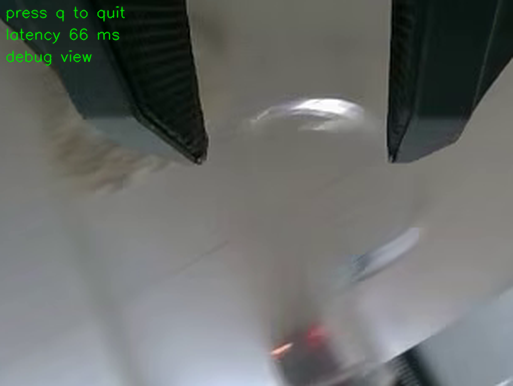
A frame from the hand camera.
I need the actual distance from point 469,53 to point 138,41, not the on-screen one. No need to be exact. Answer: About 4 cm, straight-line.
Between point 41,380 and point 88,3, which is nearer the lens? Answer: I'd say point 88,3.
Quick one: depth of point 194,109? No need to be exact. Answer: About 10 cm.
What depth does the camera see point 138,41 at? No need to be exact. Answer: Its depth is about 8 cm.
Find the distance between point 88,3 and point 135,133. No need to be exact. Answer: About 2 cm, straight-line.
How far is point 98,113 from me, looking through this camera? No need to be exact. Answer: I'd estimate 8 cm.
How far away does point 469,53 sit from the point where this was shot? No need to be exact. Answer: Roughly 7 cm.
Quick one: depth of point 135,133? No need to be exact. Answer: Estimated at 9 cm.
